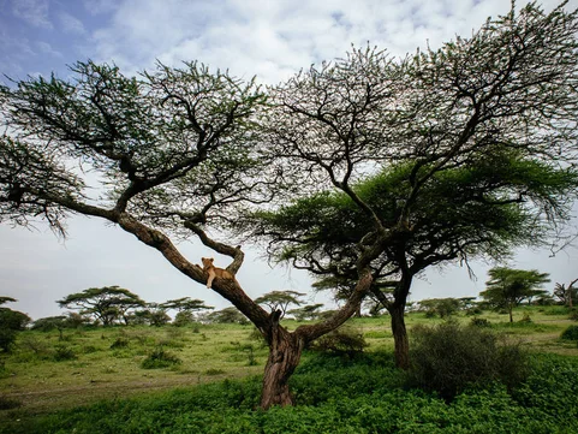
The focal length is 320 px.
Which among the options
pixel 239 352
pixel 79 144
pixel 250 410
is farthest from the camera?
pixel 239 352

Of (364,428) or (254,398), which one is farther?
(254,398)

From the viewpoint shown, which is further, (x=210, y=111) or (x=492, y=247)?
(x=492, y=247)

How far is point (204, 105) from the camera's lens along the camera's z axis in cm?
691

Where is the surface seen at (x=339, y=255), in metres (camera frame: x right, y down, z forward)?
(1.97, 1.48, 12.35)

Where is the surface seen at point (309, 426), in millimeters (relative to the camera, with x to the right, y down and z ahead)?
(305, 3004, 4639)

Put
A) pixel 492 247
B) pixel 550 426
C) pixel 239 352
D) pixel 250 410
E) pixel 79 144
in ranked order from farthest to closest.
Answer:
pixel 239 352, pixel 492 247, pixel 79 144, pixel 250 410, pixel 550 426

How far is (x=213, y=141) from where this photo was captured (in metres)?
7.56

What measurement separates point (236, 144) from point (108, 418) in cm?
615

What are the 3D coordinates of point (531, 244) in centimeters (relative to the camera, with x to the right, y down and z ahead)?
(808, 92, 1039)

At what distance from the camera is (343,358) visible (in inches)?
486

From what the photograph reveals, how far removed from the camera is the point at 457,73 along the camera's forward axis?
5.98 metres

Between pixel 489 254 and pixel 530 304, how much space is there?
39572 mm

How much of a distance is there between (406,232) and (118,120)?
23.7 ft

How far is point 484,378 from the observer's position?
5837mm

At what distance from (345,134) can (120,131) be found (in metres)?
5.00

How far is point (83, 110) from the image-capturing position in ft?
22.1

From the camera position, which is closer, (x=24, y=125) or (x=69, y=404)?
(x=24, y=125)

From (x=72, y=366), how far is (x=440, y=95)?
1723 centimetres

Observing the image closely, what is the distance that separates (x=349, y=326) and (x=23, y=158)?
1203 cm

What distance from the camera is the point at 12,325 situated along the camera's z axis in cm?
2683

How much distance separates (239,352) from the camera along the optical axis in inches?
692

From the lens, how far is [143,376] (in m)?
12.3
